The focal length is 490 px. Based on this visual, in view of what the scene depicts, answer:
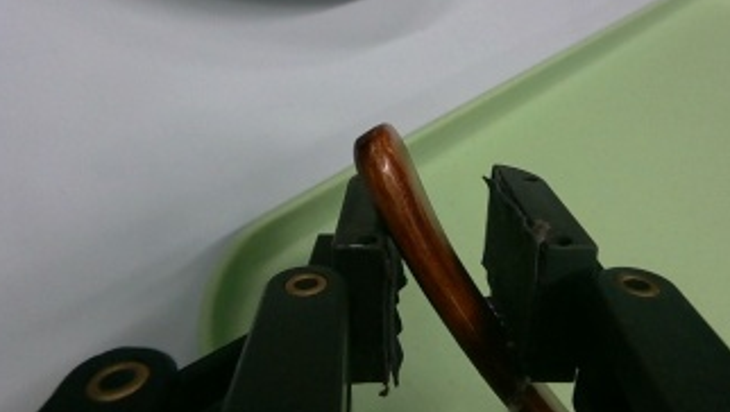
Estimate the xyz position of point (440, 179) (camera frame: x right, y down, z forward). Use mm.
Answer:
(26, -9, 165)

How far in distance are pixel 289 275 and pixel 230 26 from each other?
0.444ft

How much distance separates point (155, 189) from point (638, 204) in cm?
17.1

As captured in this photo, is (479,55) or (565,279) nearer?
(565,279)

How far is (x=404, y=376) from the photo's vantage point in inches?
5.16

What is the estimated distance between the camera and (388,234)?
3.30 inches

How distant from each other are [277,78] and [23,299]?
0.324ft

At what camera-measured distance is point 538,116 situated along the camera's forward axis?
0.633ft

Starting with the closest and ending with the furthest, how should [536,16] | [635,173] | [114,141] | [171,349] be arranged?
[171,349] → [114,141] → [635,173] → [536,16]

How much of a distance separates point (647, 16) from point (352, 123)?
17.7 centimetres

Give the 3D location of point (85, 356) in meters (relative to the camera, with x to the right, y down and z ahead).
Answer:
(-0.065, 0.035, 0.120)

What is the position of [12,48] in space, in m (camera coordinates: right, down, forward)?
(-0.107, -0.048, 0.155)

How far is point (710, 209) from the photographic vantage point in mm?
195

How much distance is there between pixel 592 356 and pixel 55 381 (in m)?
0.12

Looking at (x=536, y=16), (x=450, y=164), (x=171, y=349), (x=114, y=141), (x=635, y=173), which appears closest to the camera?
(x=171, y=349)

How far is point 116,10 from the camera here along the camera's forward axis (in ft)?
0.56

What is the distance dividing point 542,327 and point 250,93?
0.13 m

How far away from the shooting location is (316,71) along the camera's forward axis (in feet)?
0.59

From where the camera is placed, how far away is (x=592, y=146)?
19.4 centimetres

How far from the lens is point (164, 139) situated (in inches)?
6.00

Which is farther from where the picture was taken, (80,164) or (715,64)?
(715,64)

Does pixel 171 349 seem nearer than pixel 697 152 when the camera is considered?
Yes

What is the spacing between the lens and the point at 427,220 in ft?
0.27
